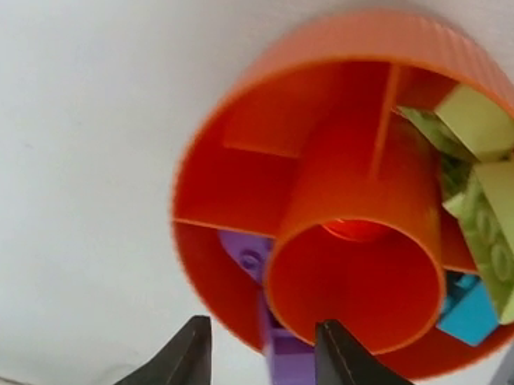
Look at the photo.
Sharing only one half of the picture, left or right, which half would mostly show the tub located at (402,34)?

Right

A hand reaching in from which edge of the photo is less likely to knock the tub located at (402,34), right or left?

Left

